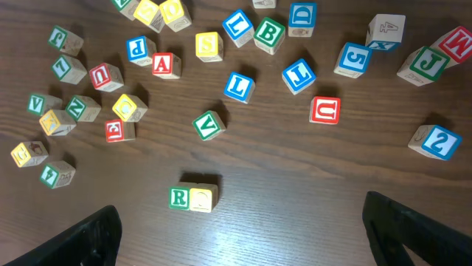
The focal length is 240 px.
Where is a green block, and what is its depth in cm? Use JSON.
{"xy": [271, 29], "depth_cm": 29.3}
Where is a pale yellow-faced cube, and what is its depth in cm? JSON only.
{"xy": [30, 154], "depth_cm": 37.4}
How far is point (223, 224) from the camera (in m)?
0.338
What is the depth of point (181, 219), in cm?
35.2
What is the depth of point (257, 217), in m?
0.328
